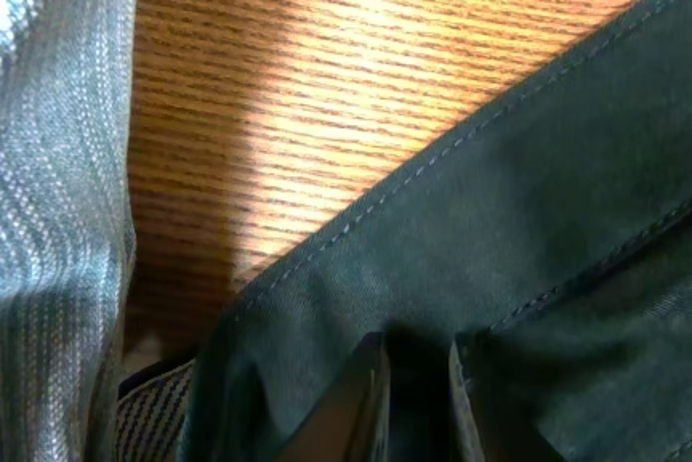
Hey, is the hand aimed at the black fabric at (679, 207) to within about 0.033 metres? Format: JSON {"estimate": false}
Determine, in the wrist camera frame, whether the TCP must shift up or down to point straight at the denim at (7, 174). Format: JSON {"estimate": "up"}
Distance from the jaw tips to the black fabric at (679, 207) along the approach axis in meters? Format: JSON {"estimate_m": 0.016}
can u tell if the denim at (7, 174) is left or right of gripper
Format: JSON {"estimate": "left"}
